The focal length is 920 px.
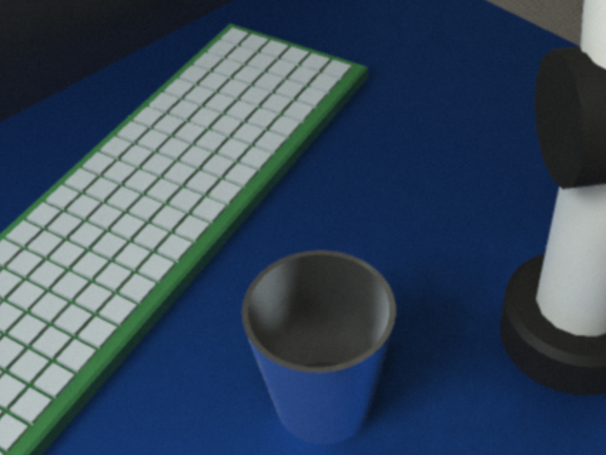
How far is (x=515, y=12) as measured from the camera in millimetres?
2183

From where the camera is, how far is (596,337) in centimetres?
49.9

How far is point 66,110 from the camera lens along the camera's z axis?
709 mm

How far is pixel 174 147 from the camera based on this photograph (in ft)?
2.12

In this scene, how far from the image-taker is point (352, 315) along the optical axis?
50.2 cm

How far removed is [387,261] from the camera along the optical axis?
588mm

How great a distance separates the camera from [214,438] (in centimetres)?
50.7

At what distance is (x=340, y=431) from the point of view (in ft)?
1.61

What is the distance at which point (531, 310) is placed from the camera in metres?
0.51
